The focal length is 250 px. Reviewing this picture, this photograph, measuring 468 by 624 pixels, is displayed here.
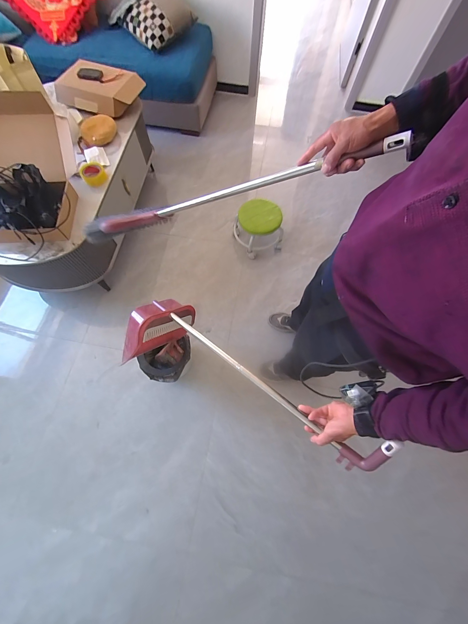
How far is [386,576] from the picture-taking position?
3.536 feet

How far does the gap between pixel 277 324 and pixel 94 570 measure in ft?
4.53

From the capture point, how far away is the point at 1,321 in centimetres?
150.9

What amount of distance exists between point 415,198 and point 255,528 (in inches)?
55.14

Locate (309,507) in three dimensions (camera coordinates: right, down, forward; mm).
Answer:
(349, 909, 1150)

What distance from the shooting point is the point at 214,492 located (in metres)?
1.17

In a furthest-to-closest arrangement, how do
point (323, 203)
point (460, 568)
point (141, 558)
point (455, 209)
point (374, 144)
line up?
point (323, 203) > point (460, 568) > point (141, 558) > point (374, 144) > point (455, 209)

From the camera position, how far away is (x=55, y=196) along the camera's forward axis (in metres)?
1.06

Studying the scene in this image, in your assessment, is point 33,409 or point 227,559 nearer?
point 227,559

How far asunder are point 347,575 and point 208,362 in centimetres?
109.2

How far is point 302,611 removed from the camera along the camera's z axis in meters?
1.02

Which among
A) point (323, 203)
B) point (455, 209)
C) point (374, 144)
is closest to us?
point (455, 209)

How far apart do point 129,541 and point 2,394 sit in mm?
982

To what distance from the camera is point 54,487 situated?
1.15m

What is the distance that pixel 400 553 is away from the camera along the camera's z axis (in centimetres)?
113.9

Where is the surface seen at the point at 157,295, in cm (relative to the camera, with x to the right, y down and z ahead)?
(-45.7, -9.9, 148.5)

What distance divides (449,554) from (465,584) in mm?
112

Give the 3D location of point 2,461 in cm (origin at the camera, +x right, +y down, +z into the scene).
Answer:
(-113.2, 73.0, 120.8)

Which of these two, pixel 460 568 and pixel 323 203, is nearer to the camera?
pixel 460 568

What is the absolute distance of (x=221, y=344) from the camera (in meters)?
1.35

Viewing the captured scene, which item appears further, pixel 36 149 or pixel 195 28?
pixel 195 28

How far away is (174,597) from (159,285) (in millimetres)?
1452

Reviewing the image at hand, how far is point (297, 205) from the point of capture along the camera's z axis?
71.64 inches
